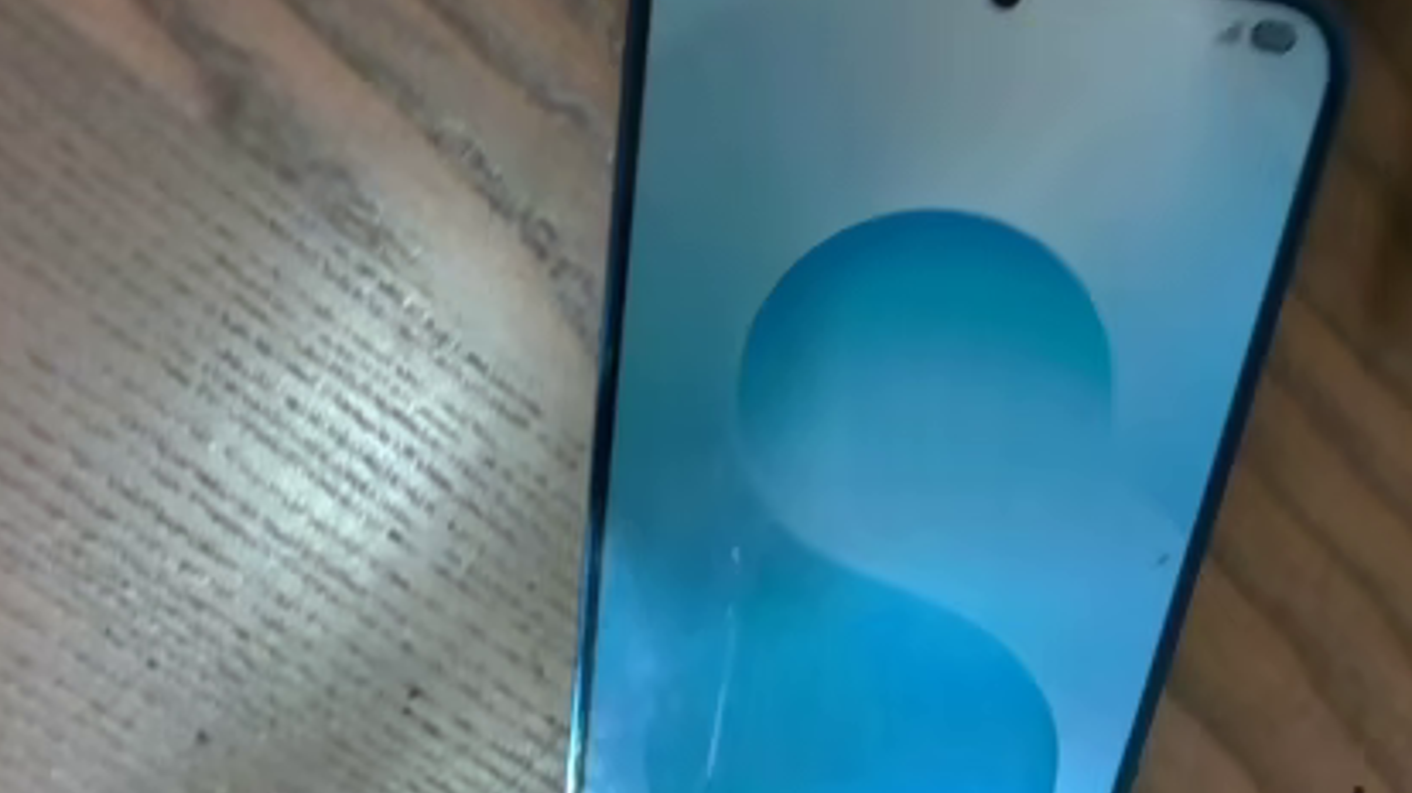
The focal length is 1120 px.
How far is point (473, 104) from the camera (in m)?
0.123
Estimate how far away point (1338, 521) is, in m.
0.146
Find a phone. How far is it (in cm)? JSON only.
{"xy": [972, 135], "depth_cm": 11.7}
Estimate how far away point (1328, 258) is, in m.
0.132
